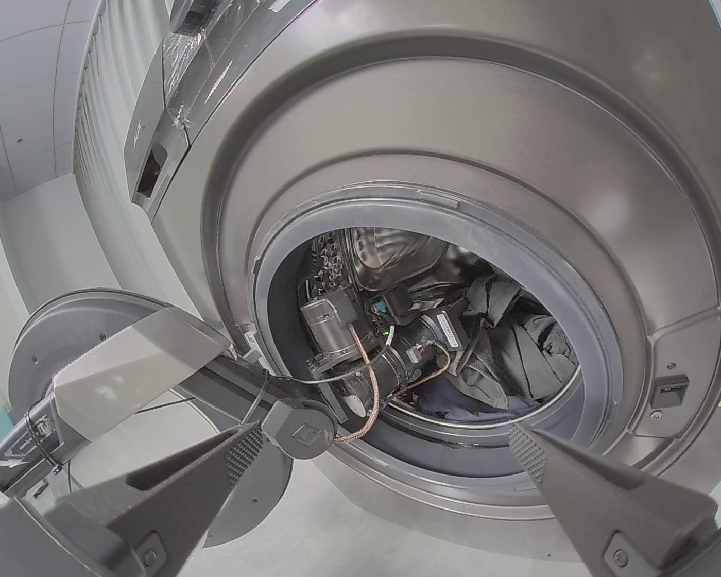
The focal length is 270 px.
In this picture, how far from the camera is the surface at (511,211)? 10.7 cm
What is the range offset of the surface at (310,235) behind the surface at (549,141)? 9.0 cm
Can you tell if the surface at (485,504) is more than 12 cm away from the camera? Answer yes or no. yes
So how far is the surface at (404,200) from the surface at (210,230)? 20.0 cm
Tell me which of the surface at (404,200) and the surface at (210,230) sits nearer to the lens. the surface at (404,200)
